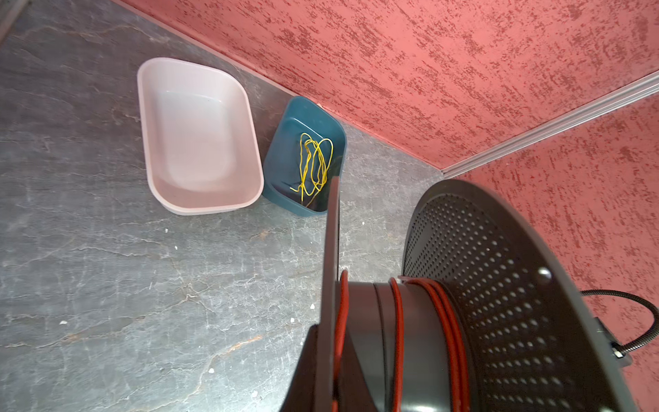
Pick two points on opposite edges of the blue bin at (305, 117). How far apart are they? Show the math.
Actual span ~ 16.9 cm
Edges: (270, 145), (341, 170)
Span in the image = sqrt((341 - 270)**2 + (170 - 145)**2) = 75 px
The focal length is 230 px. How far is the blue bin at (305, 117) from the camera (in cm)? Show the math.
Distance from the camera = focal length * actual span / span in the image = 230 * 16.9 / 75 = 51.8 cm
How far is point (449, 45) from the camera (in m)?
0.50
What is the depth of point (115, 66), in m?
0.39
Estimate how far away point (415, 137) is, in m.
0.79
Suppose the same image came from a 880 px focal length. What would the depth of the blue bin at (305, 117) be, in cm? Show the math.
Distance from the camera = focal length * actual span / span in the image = 880 * 16.9 / 75 = 198.3 cm
